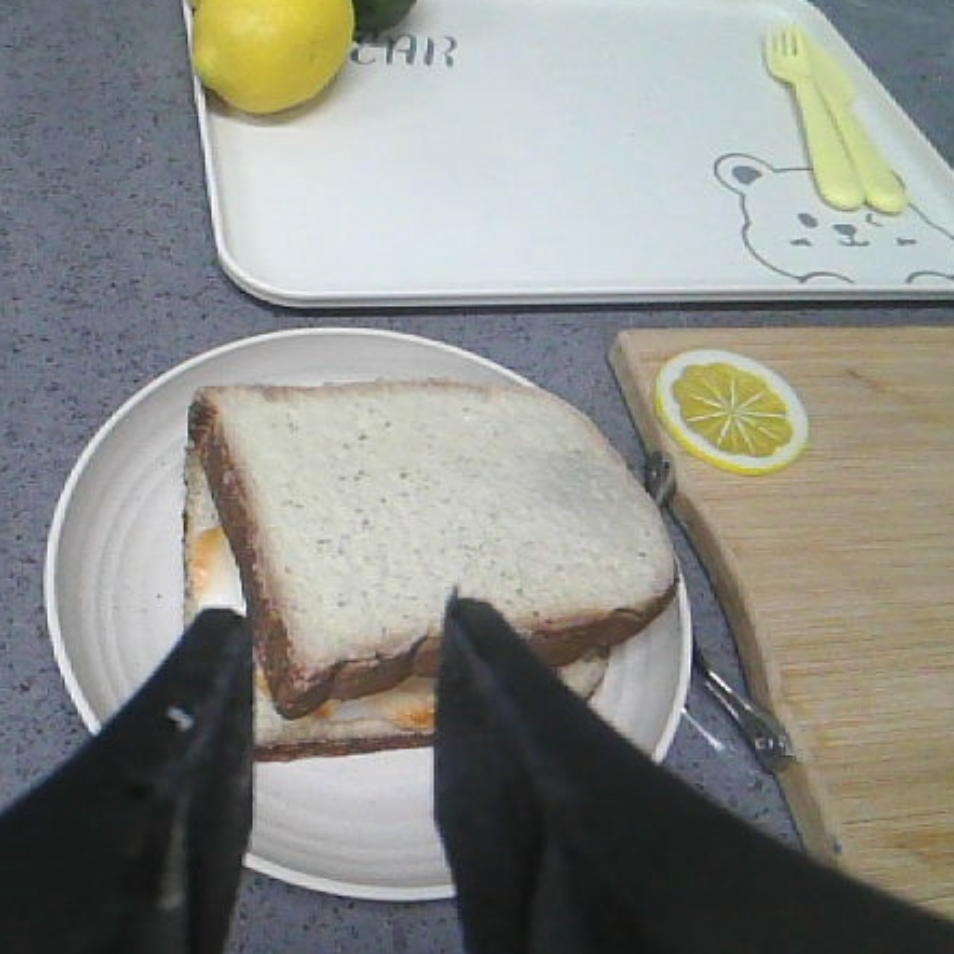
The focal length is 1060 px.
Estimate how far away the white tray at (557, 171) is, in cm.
55.4
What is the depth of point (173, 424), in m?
0.363
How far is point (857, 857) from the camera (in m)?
0.303
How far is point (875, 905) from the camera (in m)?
0.065
